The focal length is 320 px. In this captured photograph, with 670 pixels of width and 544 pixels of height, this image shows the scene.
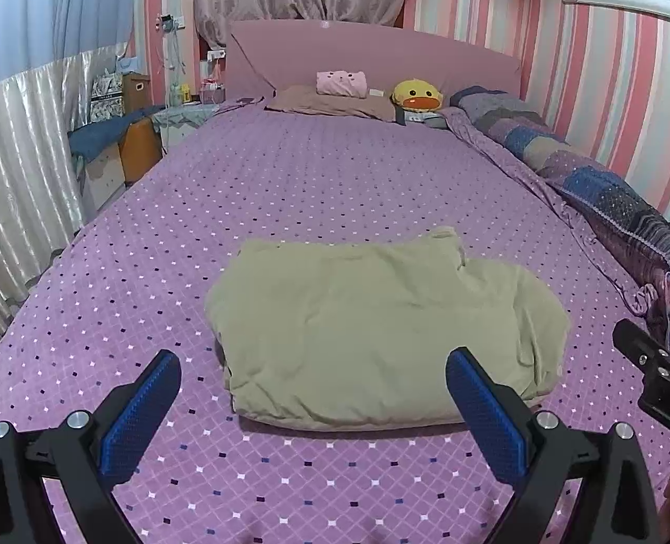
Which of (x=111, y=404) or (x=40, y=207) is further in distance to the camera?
(x=40, y=207)

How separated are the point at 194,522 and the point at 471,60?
2425mm

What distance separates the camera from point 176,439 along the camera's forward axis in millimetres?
329

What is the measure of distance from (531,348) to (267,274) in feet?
1.20

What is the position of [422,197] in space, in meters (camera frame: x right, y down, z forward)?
(0.253, -0.213, 0.894)

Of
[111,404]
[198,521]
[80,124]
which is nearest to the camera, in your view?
[111,404]

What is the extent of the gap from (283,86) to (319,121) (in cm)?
59.4

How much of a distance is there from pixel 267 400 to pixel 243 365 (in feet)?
0.15

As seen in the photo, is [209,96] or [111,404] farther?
[209,96]

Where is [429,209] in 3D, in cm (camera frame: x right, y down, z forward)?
(25.7, -16.8, 84.4)

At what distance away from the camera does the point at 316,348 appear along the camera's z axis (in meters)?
0.35

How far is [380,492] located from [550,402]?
0.32 m

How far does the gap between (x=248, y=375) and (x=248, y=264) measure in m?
0.15

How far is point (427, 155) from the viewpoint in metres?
1.20

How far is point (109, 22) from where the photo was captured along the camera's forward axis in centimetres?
128.5

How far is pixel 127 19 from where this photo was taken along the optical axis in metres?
1.40

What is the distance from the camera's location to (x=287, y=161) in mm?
1006

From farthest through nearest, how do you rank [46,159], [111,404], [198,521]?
[46,159]
[198,521]
[111,404]

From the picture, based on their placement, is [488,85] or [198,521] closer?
[198,521]

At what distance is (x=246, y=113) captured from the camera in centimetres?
146.6

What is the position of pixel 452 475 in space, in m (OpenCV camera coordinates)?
(0.150, 0.251, 0.325)

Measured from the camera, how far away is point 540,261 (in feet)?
2.35

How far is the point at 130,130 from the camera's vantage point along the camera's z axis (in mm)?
1579
